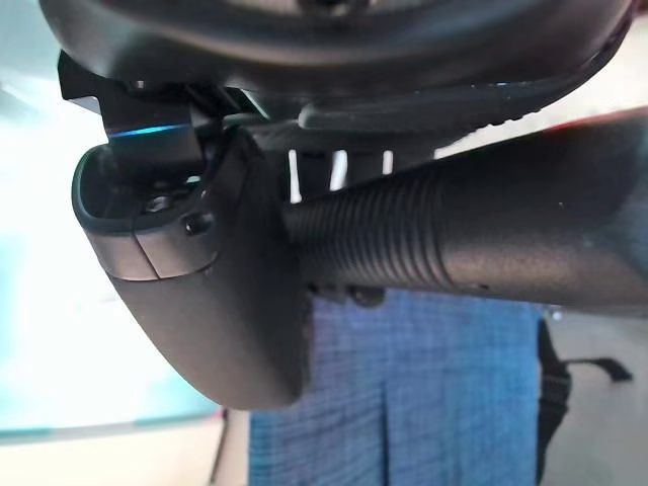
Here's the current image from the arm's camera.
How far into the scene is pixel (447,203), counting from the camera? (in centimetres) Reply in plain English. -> Relative to the camera, pixel (447,203) sits at a depth of 7.4 centimetres.
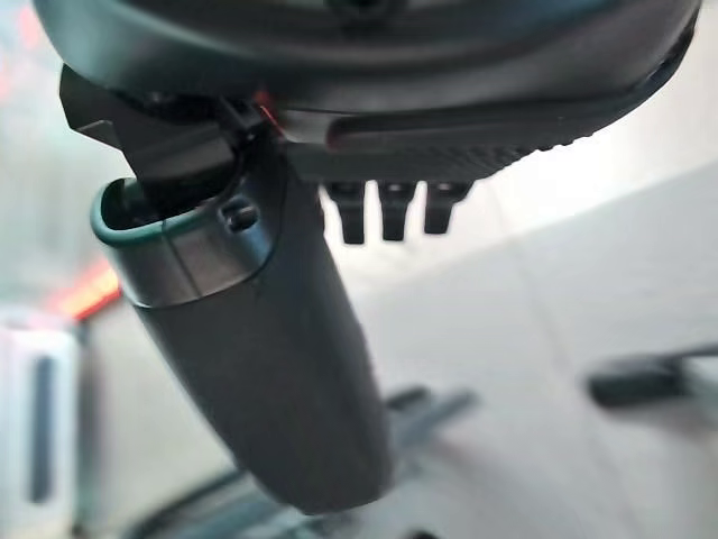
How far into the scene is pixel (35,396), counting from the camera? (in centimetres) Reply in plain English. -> Relative to the camera, pixel (35,396) sits at a depth of 98.3 centimetres.
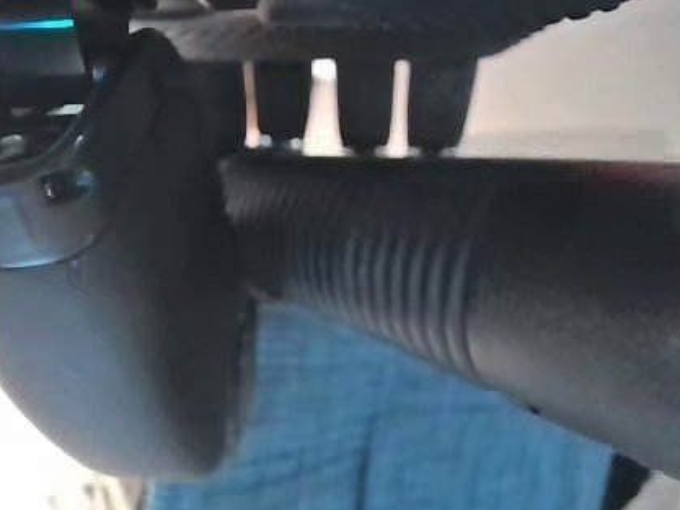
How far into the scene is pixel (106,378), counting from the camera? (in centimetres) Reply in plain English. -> Relative to the camera, pixel (106,378) sits at a depth of 7.3 centimetres.
